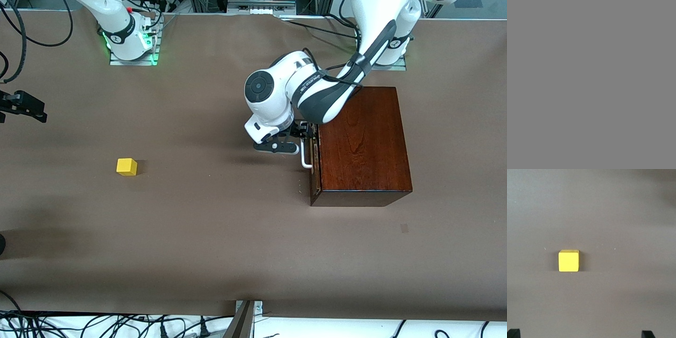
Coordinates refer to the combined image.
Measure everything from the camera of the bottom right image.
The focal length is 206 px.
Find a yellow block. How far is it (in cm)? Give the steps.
Location: (569, 261)
Edge pixels: (569, 249), (569, 272)
Apparent size = 272 - 249 = 23 px
Actual size: about 5.5 cm
Distance = focal length * actual size / apparent size = 206 * 5.5 / 23 = 49.3 cm
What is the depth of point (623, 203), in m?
0.541
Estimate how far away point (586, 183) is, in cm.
53.1
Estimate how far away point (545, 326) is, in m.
0.610
